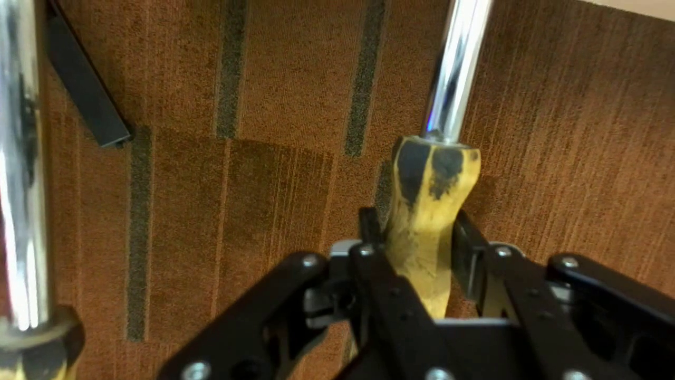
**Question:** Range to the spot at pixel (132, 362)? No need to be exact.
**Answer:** 111 cm

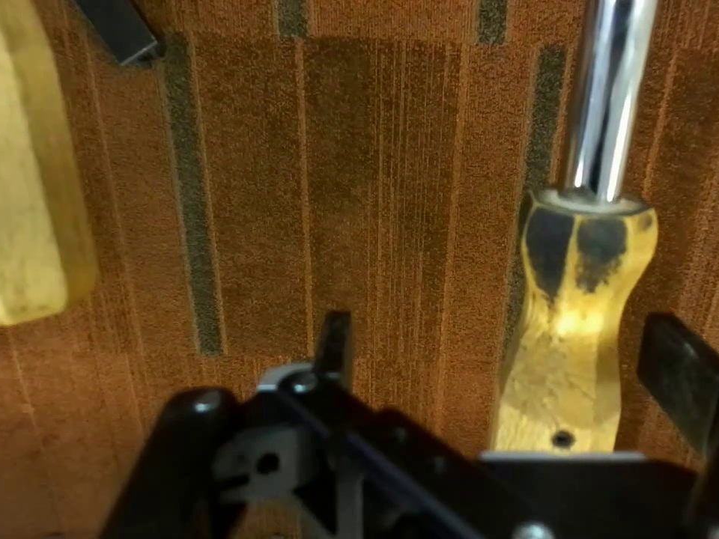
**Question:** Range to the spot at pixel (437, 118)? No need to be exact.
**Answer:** 94 cm

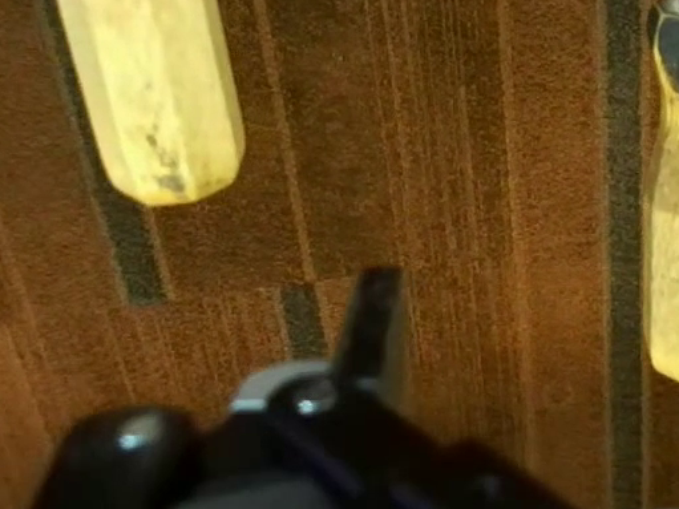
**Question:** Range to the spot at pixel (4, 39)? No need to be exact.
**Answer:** 110 cm

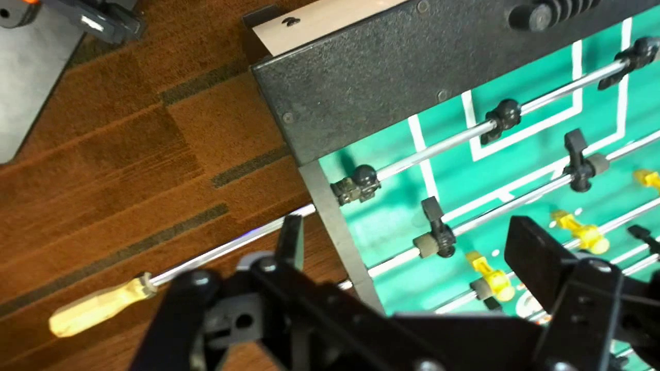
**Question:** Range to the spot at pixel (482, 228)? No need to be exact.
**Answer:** 72 cm

